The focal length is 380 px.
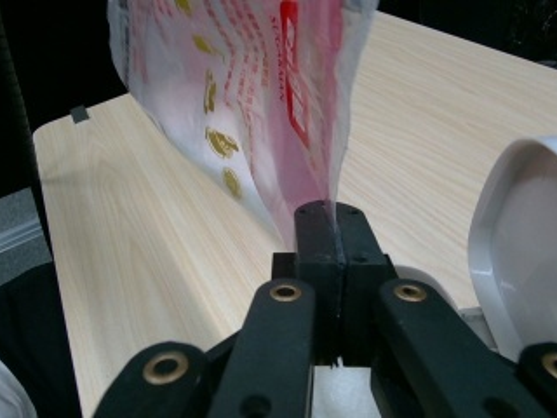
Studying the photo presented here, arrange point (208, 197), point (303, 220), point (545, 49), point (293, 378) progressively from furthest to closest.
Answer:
point (545, 49), point (208, 197), point (303, 220), point (293, 378)

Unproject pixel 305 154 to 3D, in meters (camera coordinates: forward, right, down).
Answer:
(0.111, 0.008, -0.016)

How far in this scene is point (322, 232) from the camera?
92 mm

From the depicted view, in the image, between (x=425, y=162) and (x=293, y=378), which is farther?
(x=425, y=162)

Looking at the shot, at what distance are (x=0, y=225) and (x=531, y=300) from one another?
1.628m

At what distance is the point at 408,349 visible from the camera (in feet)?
0.192

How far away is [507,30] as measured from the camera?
1.419 metres

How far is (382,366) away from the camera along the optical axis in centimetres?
7.4

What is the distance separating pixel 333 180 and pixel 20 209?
161.9 cm

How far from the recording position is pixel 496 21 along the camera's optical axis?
4.511 ft

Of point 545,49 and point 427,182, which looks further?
point 545,49

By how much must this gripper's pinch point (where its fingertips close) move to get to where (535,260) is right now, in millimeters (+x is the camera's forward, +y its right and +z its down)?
(10, 73, 11)

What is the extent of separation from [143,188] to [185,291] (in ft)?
0.496

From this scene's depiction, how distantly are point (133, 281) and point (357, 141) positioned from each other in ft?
0.861

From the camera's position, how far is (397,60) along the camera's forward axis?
0.527 metres

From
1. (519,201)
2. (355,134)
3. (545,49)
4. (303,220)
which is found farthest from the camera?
(545,49)

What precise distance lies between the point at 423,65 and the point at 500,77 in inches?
3.84

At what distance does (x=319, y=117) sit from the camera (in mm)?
94

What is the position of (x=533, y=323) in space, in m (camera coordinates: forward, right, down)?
(0.125, 0.087, 0.039)

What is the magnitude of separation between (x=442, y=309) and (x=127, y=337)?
27.3cm

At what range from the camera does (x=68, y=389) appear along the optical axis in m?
0.361

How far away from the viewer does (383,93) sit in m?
0.471

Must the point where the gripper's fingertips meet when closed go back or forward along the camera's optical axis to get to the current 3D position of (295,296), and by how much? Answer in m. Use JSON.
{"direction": "back", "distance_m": 0.041}

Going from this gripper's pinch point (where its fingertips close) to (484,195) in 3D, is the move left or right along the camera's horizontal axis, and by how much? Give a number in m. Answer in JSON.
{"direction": "right", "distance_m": 0.065}

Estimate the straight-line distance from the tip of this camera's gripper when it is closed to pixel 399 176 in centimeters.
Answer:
27.3

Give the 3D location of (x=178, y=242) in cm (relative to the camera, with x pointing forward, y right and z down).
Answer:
(34.5, -9.0, 3.1)

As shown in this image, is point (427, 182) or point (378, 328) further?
point (427, 182)
